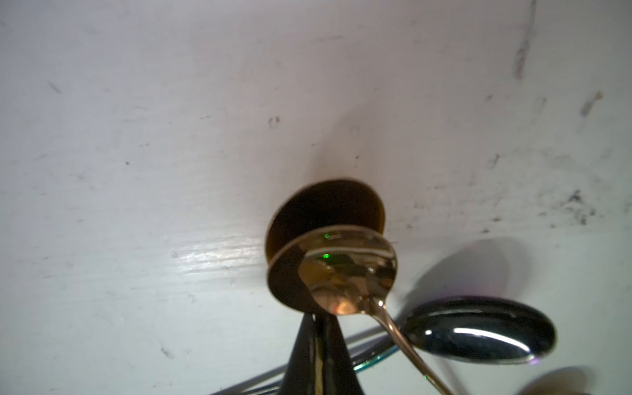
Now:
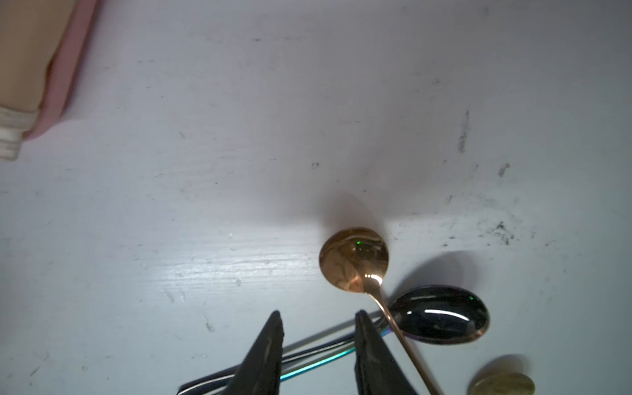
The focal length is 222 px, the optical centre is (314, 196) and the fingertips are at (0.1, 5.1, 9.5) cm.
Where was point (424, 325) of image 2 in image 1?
[453, 350]
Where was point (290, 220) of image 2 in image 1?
[246, 208]
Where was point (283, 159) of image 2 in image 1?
[218, 113]
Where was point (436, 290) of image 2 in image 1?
[471, 304]
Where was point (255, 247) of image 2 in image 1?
[204, 251]
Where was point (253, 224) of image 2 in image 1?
[193, 219]
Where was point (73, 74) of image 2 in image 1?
out of view
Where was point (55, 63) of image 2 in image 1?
out of view
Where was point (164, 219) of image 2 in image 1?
[67, 220]
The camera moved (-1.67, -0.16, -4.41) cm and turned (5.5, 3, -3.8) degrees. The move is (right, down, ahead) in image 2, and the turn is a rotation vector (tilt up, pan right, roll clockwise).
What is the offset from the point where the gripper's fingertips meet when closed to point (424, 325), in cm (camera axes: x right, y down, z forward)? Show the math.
Match in image 1: (453, 350)
Lens distortion: small
With the camera's turn undone = (453, 350) rotated by (-5.5, -3, 3.8) degrees = (436, 388)
Parallax in y = 388 - 325 = 63 px
Pixels from centre = 388 - 196 = 192 px
Depth = (focal length · move down - pixels from centre · move ahead) / parallax = (222 · (-0.16) - 192 · (-4.41)) / 63 = (-35.52 - (-846.72)) / 63 = 811.2 / 63 = 12.9 cm
Right of the camera ≈ 6.4 cm
Down from the camera ≈ 7.0 cm
From the fingertips = (right, down, depth) - fingertips = (6.4, 7.0, 12.9) - (0.1, 5.1, 9.5) = (6.3, 1.9, 3.4) cm
Between the fingers? no
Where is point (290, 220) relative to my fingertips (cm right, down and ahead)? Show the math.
Match in image 1: (246, 208)
Lens distortion: small
With the camera's turn undone = (246, 208) rotated by (-5.5, -3, 3.8) degrees = (231, 225)
Parallax in x = 231 - 290 = -59 px
Pixels from centre = 231 - 314 = -83 px
Depth = (focal length · move right - pixels from centre · move ahead) / parallax = (222 · (-1.67) - (-83) · (-4.41)) / (-59) = (-370.74 - 366.03) / (-59) = -736.77 / (-59) = 12.5 cm
Right of the camera ≈ -1.4 cm
Down from the camera ≈ 1.2 cm
From the fingertips = (right, down, depth) - fingertips = (-1.4, 1.2, 12.5) - (0.1, 5.1, 9.5) = (-1.5, -3.9, 3.0) cm
Between the fingers? no
